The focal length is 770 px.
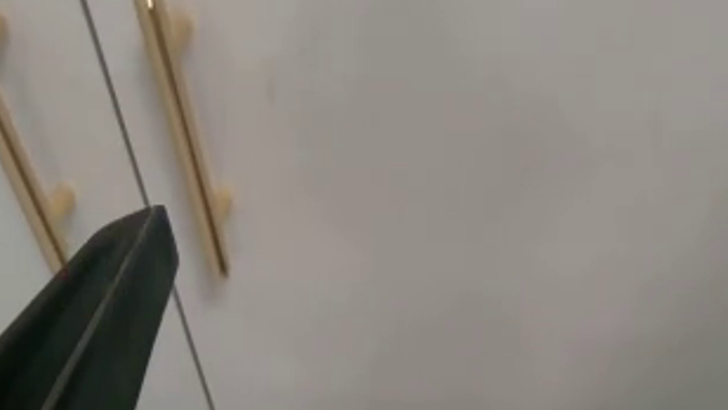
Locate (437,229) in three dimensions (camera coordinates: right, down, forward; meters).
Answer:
(0.036, 0.012, 0.372)

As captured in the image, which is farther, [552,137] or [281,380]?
[281,380]

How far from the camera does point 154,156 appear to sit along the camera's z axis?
0.354m

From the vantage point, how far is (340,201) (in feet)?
1.193

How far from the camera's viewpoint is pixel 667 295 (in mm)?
392

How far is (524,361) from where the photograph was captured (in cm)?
43.8

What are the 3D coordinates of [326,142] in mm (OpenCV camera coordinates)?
(-16, -27, 341)

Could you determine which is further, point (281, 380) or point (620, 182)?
point (281, 380)

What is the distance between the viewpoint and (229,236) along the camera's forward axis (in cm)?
38.5

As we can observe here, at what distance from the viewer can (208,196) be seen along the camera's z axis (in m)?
0.361

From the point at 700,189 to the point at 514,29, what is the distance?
0.399 feet

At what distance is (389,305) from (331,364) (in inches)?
2.61

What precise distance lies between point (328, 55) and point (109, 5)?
85 millimetres

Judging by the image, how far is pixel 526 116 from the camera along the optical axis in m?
0.324

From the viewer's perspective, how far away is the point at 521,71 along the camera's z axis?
31.0 cm

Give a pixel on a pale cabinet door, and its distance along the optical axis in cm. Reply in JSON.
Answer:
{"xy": [550, 276], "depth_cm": 38.9}

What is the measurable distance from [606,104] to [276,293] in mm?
196

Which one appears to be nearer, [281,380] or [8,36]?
[8,36]
